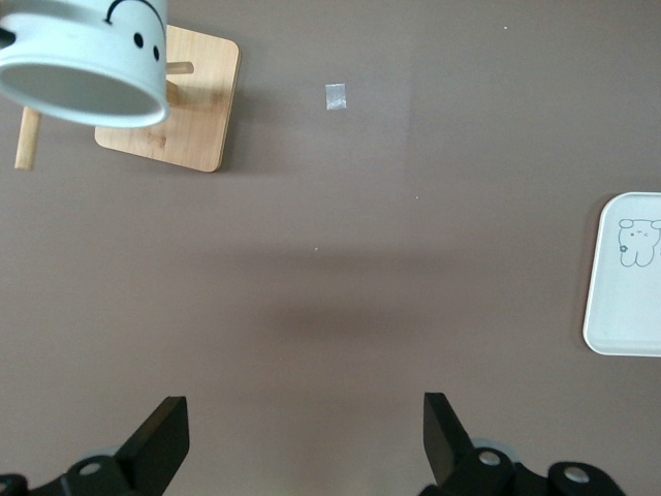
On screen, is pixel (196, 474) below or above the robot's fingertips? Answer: below
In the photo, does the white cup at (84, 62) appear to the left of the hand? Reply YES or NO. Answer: YES
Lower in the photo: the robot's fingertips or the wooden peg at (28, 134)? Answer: the robot's fingertips
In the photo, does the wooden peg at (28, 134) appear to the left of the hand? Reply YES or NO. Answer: YES
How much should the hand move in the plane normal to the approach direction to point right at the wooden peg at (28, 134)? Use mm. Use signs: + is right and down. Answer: (-204, -134)
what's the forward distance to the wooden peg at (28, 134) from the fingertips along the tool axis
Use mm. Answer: 125
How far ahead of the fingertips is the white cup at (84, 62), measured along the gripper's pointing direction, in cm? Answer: 6.5
